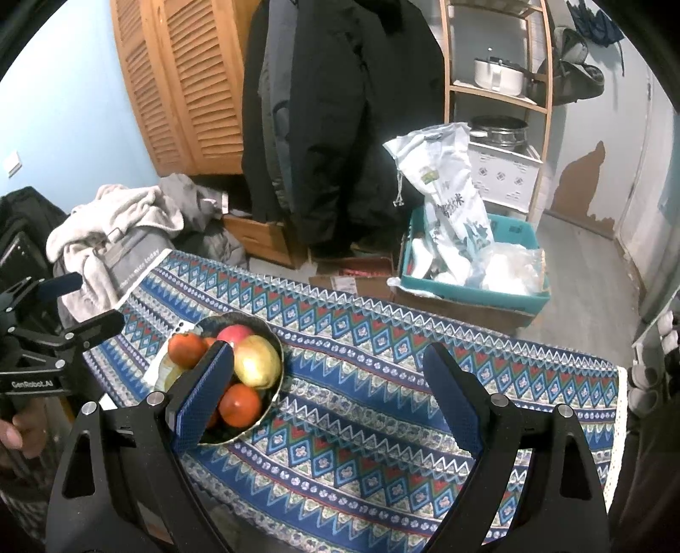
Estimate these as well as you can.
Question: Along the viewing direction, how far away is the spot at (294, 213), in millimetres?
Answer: Looks like 639 millimetres.

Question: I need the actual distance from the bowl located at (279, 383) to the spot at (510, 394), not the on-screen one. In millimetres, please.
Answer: 354 millimetres

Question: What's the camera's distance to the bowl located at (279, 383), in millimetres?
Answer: Around 329 millimetres.

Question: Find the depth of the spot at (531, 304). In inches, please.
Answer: About 17.1 inches from the camera.

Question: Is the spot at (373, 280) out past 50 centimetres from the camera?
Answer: yes

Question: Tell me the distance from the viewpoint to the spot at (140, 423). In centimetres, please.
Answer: I'd estimate 5.6 centimetres.

